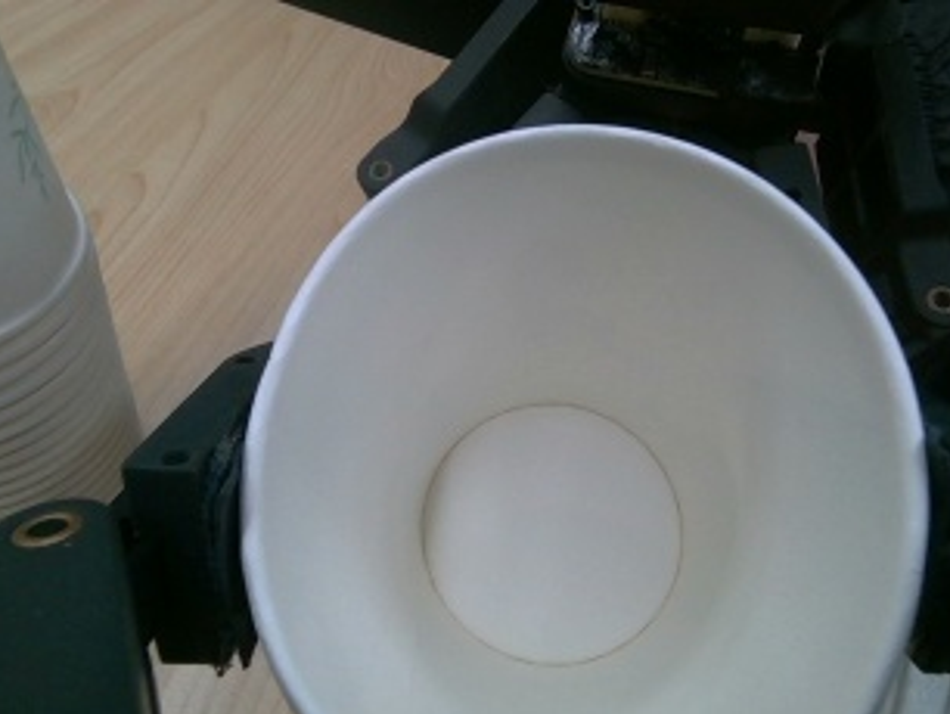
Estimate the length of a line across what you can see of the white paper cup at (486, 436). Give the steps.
Physical size ≈ 6.9 cm
Opposite edges: (249, 436), (920, 436)
Size in pixels = 920 − 249 = 671 px
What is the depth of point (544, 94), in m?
0.15
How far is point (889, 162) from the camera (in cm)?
12.3
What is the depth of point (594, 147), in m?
0.08
